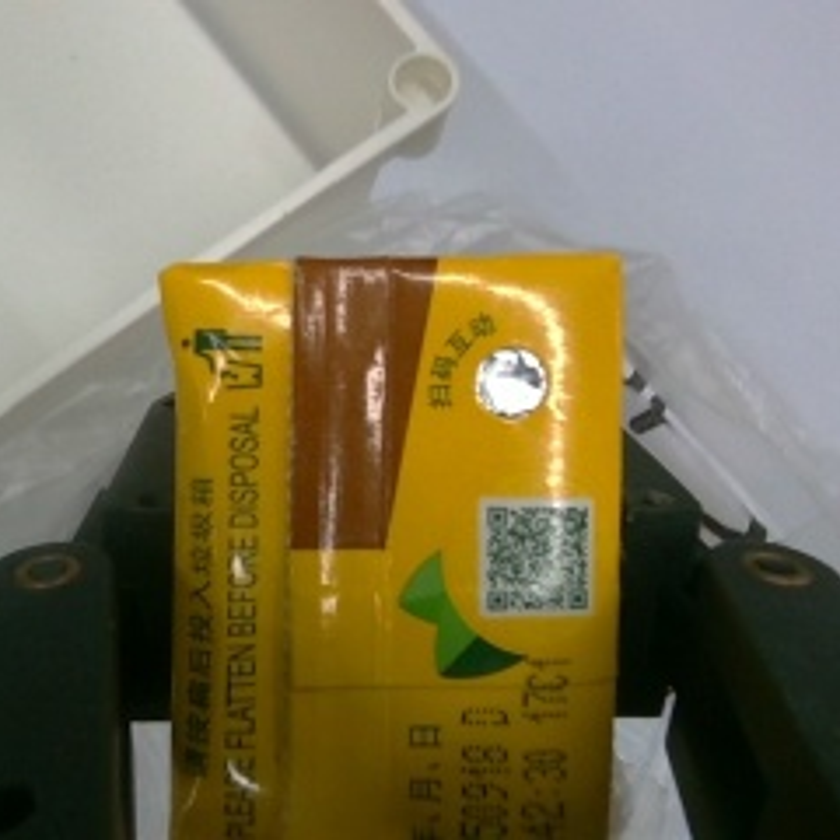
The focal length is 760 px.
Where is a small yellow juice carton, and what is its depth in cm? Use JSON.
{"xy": [397, 540], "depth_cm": 7.3}
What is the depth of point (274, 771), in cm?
7.4
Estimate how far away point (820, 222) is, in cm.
28.0
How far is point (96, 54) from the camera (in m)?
0.290
